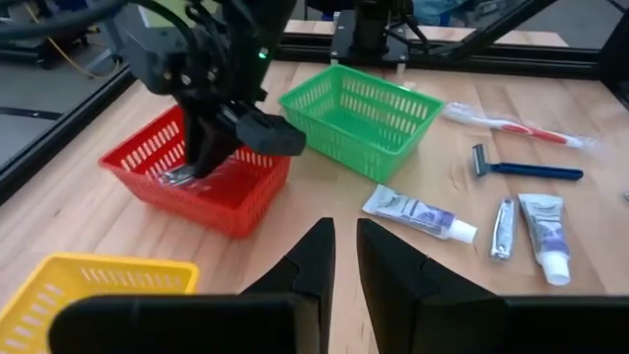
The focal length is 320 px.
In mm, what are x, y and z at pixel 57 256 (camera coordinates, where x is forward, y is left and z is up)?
(220, 179, -56)

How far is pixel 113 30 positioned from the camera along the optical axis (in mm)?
2406

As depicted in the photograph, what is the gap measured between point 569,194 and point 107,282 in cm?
43.2

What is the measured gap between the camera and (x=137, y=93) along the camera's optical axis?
1.574 feet

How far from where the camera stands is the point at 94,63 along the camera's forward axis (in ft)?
7.749

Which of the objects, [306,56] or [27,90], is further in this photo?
[27,90]

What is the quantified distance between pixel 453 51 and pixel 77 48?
3053 millimetres

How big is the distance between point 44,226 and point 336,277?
0.288m

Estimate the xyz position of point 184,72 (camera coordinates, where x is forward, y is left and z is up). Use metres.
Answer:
(0.234, 0.095, 0.076)

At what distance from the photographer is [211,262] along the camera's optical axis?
0.280m

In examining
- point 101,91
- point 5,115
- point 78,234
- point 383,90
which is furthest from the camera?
point 5,115

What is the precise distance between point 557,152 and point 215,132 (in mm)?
386

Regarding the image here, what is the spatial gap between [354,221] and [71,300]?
23.5 cm

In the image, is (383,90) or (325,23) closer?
(383,90)

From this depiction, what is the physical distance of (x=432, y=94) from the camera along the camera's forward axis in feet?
1.523

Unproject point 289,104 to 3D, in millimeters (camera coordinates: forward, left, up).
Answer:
(361, 28, 82)

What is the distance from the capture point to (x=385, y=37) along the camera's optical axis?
0.518 metres

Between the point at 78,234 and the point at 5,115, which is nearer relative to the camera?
the point at 78,234

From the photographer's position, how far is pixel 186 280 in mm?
220

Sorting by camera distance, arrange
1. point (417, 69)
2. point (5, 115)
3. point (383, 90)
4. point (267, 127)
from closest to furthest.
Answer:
point (267, 127) → point (383, 90) → point (417, 69) → point (5, 115)

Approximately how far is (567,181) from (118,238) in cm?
46.3

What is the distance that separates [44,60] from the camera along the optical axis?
229.3cm

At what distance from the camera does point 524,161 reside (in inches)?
14.32
